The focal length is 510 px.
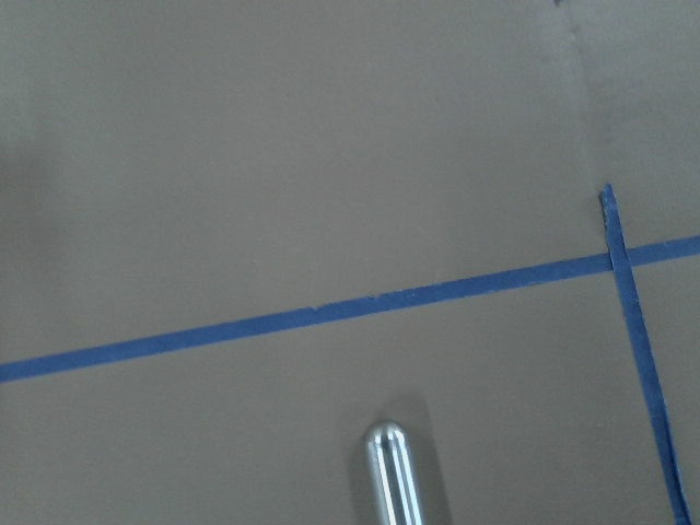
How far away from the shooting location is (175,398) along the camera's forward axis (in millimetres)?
330

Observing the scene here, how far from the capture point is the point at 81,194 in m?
0.351

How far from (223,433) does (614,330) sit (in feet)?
0.857

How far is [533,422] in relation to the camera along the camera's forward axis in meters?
0.324

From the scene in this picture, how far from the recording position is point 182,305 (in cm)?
33.9

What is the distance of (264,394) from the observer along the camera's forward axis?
0.330m

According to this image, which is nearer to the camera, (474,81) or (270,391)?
(270,391)

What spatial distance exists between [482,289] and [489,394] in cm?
6.8

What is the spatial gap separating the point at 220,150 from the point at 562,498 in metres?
0.320

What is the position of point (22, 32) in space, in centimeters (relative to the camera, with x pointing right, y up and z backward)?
(-24.1, 17.2, -37.2)

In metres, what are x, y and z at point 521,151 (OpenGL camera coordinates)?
(0.117, 0.078, -0.350)

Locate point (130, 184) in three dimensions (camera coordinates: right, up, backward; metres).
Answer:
(-0.152, 0.056, -0.352)

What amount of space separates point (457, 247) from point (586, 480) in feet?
0.547

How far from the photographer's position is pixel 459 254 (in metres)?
0.340

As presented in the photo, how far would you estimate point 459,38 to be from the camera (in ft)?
1.188

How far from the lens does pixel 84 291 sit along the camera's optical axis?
341 millimetres

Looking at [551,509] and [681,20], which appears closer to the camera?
[551,509]

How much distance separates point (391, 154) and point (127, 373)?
0.229m

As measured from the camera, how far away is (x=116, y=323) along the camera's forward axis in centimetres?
33.7

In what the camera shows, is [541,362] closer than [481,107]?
Yes

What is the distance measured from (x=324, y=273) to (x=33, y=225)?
0.663ft
